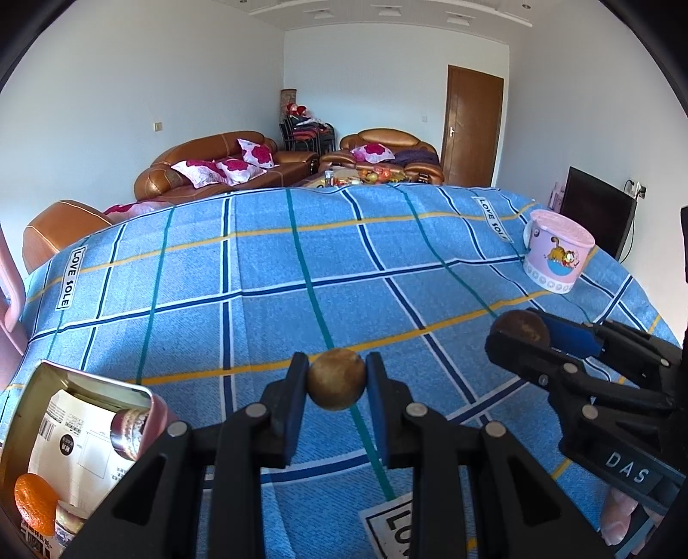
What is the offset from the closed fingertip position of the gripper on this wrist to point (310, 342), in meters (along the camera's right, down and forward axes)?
(-0.019, 0.001, 0.063)

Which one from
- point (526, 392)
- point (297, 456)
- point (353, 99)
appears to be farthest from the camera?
point (353, 99)

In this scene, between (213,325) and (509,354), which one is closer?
(509,354)

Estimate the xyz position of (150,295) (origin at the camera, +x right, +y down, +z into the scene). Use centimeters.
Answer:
(-18.3, 0.2, 21.3)

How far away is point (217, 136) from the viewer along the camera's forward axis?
2.263 m

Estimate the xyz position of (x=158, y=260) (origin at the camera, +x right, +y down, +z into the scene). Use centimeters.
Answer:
(-19.2, -3.6, 23.7)

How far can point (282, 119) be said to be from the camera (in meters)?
3.314

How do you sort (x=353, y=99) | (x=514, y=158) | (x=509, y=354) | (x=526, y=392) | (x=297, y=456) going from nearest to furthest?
(x=509, y=354)
(x=297, y=456)
(x=526, y=392)
(x=514, y=158)
(x=353, y=99)

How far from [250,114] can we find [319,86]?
1233 mm

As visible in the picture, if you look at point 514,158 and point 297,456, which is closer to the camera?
point 297,456

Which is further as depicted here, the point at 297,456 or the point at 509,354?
the point at 297,456

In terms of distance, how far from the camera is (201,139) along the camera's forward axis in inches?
82.66

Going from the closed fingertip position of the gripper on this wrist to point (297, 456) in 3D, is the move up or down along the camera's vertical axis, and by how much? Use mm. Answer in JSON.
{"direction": "down", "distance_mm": 55}

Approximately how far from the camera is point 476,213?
346mm

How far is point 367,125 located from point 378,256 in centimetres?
399.0

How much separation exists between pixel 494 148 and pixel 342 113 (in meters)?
2.419

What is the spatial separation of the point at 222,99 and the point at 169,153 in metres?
1.152

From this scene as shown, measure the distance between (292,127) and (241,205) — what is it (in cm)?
374.1

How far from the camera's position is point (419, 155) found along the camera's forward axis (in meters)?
2.913

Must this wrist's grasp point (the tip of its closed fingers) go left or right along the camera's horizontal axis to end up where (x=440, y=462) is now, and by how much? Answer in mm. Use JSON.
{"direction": "right", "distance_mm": 27}

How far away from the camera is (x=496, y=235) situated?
13.00 inches

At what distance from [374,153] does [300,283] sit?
317.6 centimetres

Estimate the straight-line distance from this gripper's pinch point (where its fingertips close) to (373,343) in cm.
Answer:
7.0

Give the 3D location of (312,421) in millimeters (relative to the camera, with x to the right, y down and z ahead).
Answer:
(-14, 76, 143)

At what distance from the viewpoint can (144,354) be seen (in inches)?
6.72

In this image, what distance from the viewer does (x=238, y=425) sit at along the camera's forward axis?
0.069m

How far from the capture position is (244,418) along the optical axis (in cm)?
7.3
